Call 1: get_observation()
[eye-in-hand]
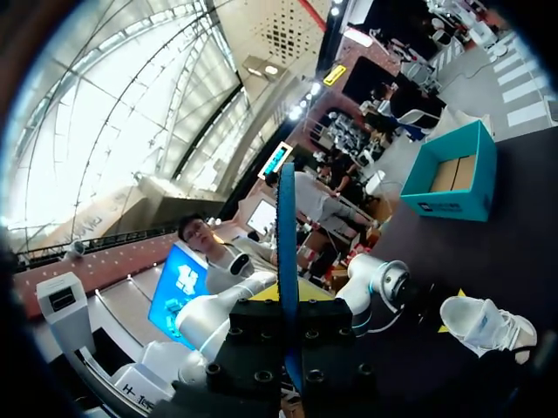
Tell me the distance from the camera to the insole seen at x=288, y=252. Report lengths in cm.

Around 9 cm.

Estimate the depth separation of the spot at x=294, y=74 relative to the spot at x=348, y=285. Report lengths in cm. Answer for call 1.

Around 437 cm.

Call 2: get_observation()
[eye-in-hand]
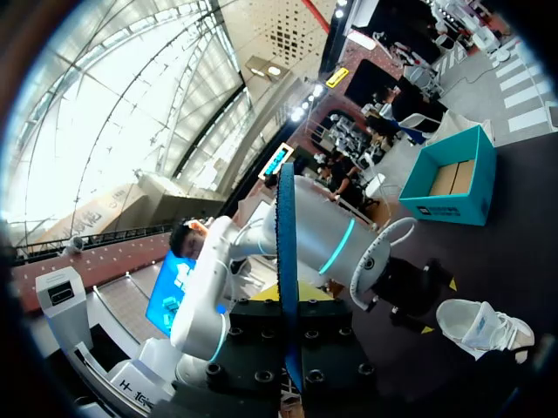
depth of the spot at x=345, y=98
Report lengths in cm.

Around 506 cm.

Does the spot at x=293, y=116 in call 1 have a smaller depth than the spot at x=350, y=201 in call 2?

No.

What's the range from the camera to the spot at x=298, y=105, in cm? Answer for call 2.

Around 591 cm.

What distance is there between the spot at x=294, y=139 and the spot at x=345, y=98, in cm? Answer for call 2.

Around 246 cm.

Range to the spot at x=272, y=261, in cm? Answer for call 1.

Around 114 cm.

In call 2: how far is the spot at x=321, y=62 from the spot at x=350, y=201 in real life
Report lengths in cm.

Around 514 cm.

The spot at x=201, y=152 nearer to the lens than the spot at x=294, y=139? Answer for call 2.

Yes.

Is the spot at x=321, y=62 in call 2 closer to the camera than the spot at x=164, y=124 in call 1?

No.

